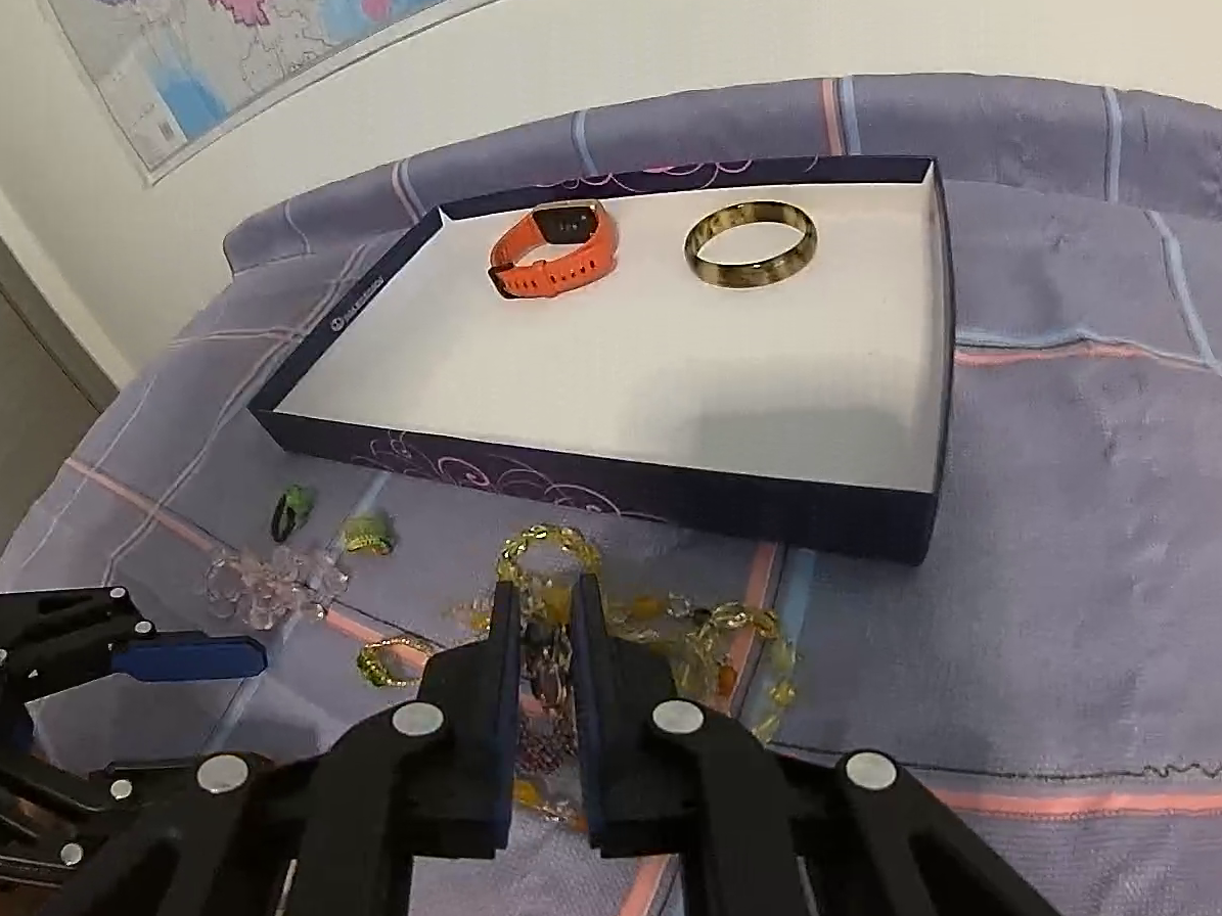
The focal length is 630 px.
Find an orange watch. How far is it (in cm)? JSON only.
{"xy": [579, 224], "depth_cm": 32.0}
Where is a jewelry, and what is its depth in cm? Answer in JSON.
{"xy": [772, 270], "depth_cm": 24.3}
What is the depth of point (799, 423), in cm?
19.4
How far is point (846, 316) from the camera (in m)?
0.217
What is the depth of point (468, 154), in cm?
43.2
